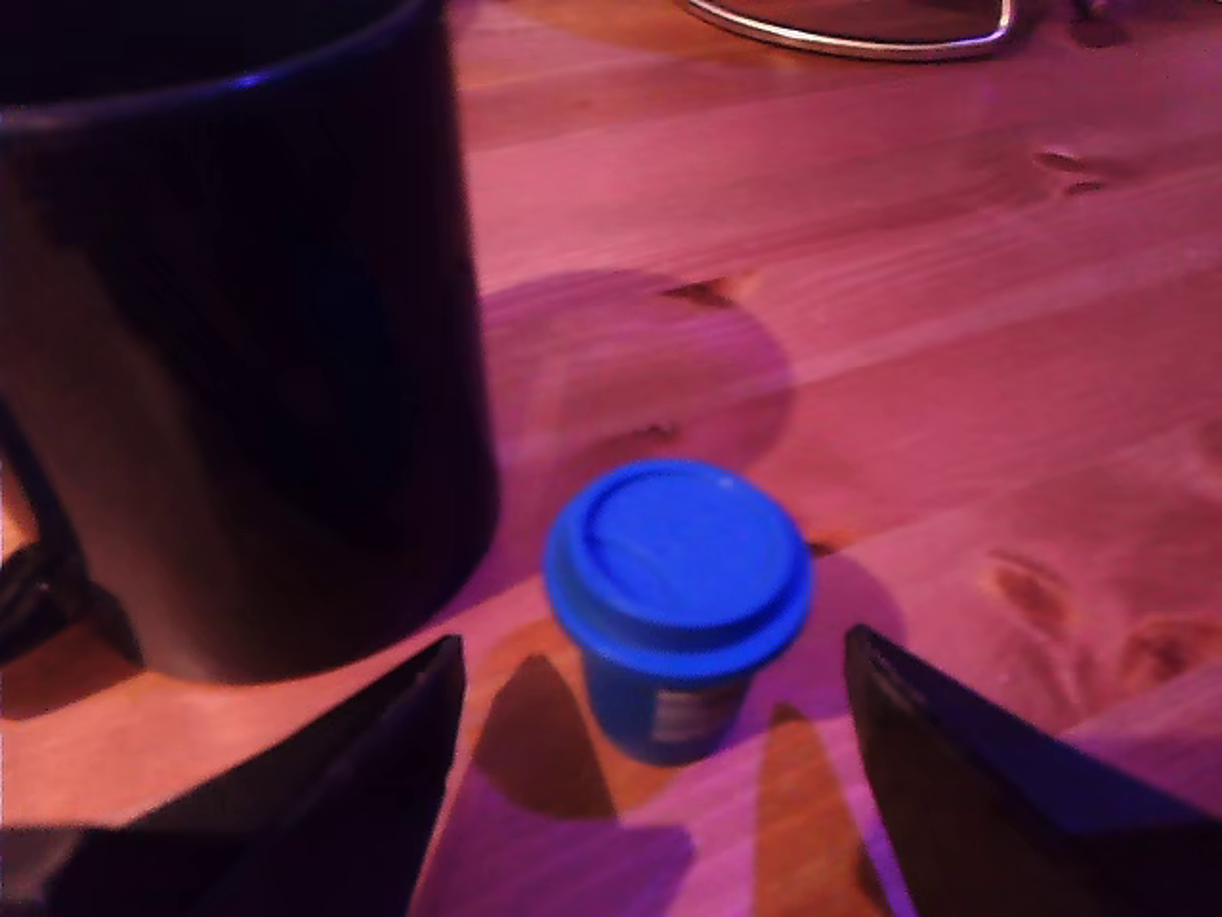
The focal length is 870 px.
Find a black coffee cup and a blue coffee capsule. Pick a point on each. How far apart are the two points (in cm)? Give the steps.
Black coffee cup: pixel (239, 323), depth ≈ 9.9 cm
Blue coffee capsule: pixel (674, 593), depth ≈ 10.9 cm
Difference across the image ≈ 6.0 cm
Depth difference = 10.9 − 9.9 = 1.0 cm
Distance = √(difference across the image² + depth difference²) = √(6.0² + 1.0²) = 6.1 cm
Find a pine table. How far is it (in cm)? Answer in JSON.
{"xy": [993, 289], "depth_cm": 23.5}
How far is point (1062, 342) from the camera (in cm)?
22.0
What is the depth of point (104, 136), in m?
0.08
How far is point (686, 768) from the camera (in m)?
0.14
